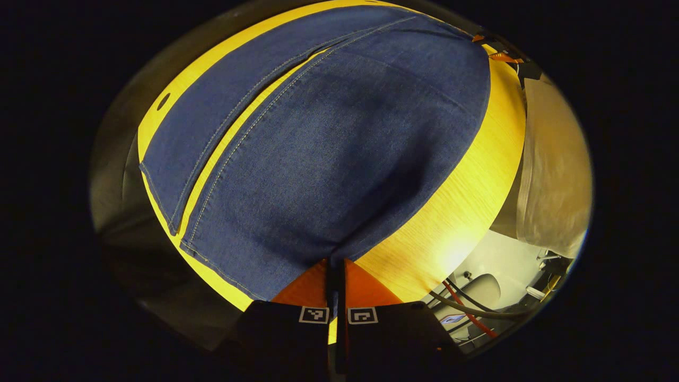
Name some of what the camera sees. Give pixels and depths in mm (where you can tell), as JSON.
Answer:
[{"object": "cuffs", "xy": [175, 212]}, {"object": "yellow wooden table", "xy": [456, 201], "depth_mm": 113}, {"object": "pale floor", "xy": [506, 260]}]

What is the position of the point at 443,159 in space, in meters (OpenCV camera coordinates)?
(0.079, -0.030, 0.109)

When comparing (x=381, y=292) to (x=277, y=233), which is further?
(x=277, y=233)

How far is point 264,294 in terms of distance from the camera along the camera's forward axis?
0.125m

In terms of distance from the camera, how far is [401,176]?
0.372ft

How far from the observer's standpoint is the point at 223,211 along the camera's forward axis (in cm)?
12.6

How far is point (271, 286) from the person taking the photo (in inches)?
4.89

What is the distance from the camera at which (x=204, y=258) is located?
0.128 m

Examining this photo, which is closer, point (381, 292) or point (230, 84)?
point (381, 292)

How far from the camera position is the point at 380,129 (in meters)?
0.112

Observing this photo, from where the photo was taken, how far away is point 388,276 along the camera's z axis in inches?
4.72

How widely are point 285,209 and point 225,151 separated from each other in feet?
0.284

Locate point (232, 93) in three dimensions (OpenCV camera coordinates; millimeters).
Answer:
(-112, -120, 121)

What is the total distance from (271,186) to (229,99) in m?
0.123

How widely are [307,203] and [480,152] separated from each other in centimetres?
15.7

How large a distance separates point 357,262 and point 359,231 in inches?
1.17

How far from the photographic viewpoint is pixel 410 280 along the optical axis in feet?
0.389
